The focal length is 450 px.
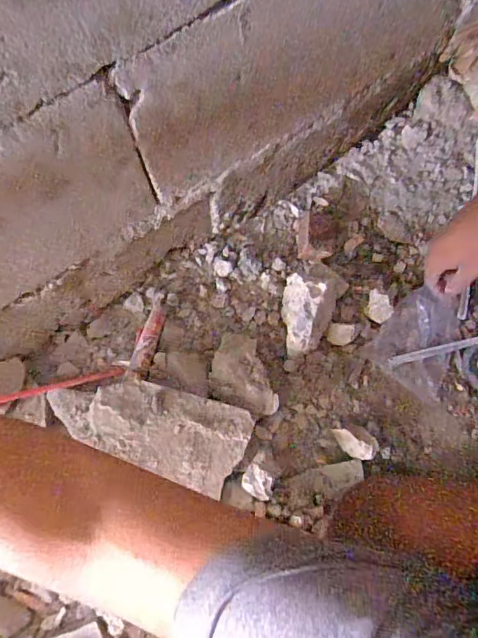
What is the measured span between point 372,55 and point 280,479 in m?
0.548

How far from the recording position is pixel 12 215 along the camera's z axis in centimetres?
41.4

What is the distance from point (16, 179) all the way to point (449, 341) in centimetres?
56.8

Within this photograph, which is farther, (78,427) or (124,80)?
(78,427)

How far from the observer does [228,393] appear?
1.881 feet

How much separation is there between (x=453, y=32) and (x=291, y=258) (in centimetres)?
38.0

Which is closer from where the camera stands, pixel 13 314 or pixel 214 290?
pixel 13 314

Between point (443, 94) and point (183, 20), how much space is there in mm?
523

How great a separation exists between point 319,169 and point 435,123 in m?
0.204

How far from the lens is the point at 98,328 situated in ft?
2.138

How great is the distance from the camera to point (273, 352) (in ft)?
2.106

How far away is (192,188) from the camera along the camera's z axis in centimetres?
53.7

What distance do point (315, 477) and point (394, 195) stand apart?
1.459ft

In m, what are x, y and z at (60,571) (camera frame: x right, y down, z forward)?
(-0.089, 0.126, 0.233)

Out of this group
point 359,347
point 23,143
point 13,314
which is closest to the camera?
point 23,143

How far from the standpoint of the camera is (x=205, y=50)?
391 millimetres

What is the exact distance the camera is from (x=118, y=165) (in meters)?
0.444

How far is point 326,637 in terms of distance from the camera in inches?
7.01

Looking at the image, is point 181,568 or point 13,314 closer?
point 181,568

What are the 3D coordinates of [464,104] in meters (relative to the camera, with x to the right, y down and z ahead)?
(0.361, -0.343, 0.708)

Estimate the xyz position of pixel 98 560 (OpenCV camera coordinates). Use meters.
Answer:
(-0.069, 0.118, 0.228)

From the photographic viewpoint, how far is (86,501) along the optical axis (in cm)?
24.4

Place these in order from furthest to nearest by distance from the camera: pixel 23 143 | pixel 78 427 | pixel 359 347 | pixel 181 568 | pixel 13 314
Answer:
pixel 359 347 > pixel 78 427 > pixel 13 314 > pixel 23 143 > pixel 181 568
